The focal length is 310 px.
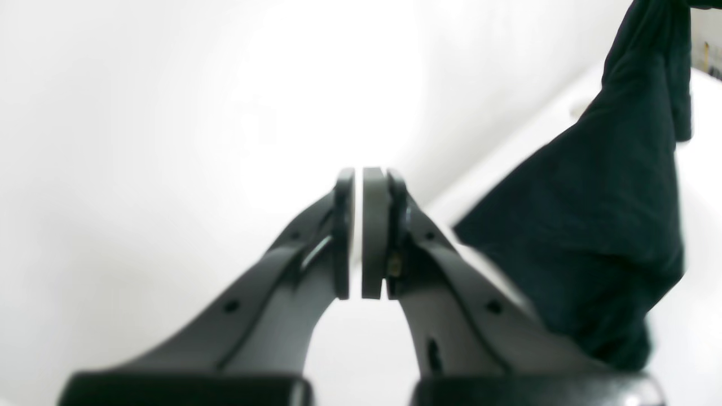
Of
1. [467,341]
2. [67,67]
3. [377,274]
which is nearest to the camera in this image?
[467,341]

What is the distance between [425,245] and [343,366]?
0.559 m

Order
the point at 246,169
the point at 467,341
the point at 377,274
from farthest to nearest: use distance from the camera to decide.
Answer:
the point at 246,169 > the point at 377,274 > the point at 467,341

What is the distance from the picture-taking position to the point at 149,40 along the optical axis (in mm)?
354

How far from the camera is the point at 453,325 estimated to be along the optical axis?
6.8cm

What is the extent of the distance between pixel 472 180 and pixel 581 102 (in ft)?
1.026

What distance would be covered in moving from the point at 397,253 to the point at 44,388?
2.622 ft

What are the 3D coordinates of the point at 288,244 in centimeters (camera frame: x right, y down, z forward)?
(-2.2, 1.1, 8.6)

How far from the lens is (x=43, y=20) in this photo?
1.015 feet

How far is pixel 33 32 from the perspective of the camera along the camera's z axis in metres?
0.311

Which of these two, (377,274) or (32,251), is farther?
(32,251)

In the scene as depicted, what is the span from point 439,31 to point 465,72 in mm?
99

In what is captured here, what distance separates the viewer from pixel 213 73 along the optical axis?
39.9cm

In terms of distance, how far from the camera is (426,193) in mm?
692

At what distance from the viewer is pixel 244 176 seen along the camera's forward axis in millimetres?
495

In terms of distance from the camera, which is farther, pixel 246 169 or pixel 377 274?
pixel 246 169

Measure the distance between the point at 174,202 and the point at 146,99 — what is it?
0.155m

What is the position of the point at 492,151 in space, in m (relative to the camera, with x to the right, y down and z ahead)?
(0.293, -0.127, 0.716)

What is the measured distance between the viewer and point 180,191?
0.465 m

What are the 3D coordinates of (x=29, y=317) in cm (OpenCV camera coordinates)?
(-51.8, 17.1, 45.8)

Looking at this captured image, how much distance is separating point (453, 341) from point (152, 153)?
0.487m

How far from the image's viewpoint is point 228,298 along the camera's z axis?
67 mm
